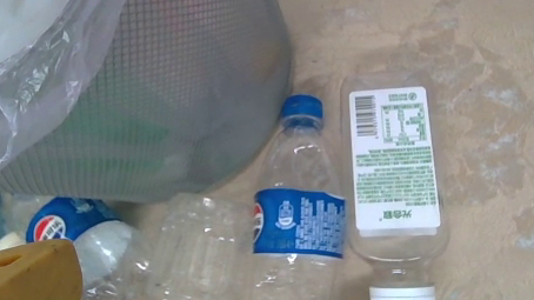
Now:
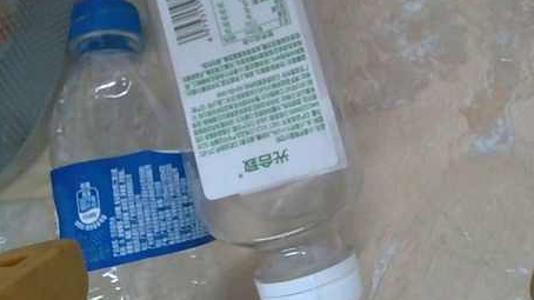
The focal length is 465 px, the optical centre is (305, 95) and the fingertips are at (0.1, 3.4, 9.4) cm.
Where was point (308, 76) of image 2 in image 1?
[431, 172]
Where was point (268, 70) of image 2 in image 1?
[408, 163]
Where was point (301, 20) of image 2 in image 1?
[432, 140]
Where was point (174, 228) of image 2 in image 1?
[330, 242]
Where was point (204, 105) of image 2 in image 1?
[365, 173]
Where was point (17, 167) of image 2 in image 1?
[221, 183]
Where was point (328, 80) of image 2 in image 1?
[439, 177]
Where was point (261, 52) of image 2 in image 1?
[405, 152]
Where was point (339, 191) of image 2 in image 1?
[433, 244]
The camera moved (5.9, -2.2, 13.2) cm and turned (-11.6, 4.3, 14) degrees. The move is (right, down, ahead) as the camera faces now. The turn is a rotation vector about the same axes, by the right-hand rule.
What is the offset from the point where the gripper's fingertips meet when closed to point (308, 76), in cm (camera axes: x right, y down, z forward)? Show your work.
Same point in image 1: (431, 172)
Lens distortion: small
Corrected for the turn = (431, 172) rotated by (11.6, -4.3, -14) degrees = (397, 50)
Disparity in x = 397 - 308 = 89 px
Pixels from centre = 397 - 305 = 92 px
Depth = (focal length * move right - pixels from centre * move ahead) / disparity = (465 * 5.9 - 92 * 13.2) / 89 = (2743.5 - 1214.4) / 89 = 1529.1 / 89 = 17.2 cm
Right of the camera = (x - centre x) * depth / focal length = (308 - 305) * 17.2 / 465 = 0.1 cm
Down from the camera = (y - centre y) * depth / focal length = (76 - 95) * 17.2 / 465 = -0.7 cm
From the fingertips = (right, down, depth) - fingertips = (0.1, -0.7, 17.2) - (0.1, 3.4, 9.4) = (0.0, -4.1, 7.8) cm
Between the fingers? no
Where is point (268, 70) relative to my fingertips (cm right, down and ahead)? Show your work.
Same point in image 1: (408, 163)
Lens distortion: small
Corrected for the turn = (408, 163) rotated by (11.6, -4.3, -14) degrees = (374, 47)
Disparity in x = 374 - 268 = 106 px
Pixels from centre = 374 - 305 = 69 px
Depth = (focal length * move right - pixels from centre * move ahead) / disparity = (465 * 5.9 - 69 * 13.2) / 106 = (2743.5 - 910.8) / 106 = 1832.7 / 106 = 17.3 cm
Right of the camera = (x - centre x) * depth / focal length = (268 - 305) * 17.3 / 465 = -1.4 cm
Down from the camera = (y - centre y) * depth / focal length = (70 - 95) * 17.3 / 465 = -0.9 cm
From the fingertips = (right, down, depth) - fingertips = (-1.4, -0.9, 17.3) - (0.1, 3.4, 9.4) = (-1.5, -4.3, 7.9) cm
Between the fingers? no
